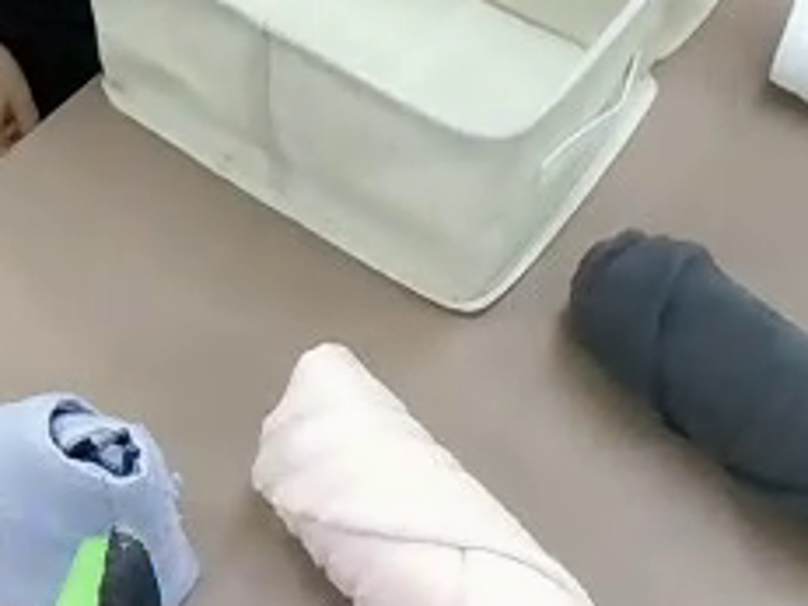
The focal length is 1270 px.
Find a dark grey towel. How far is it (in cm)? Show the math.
Location: (799, 422)
Edge pixels: (703, 448), (794, 328)
Size in the image = sqrt((794 - 703)^2 + (448 - 328)^2) = 151 px
Physical size: about 7.3 cm
Distance from the camera = focal length * physical size / size in the image = 1270 * 7.3 / 151 = 61.4 cm
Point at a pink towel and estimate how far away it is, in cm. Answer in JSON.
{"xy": [438, 569], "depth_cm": 51.0}
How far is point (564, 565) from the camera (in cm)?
58.4
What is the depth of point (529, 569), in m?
0.52
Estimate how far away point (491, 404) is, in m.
0.64
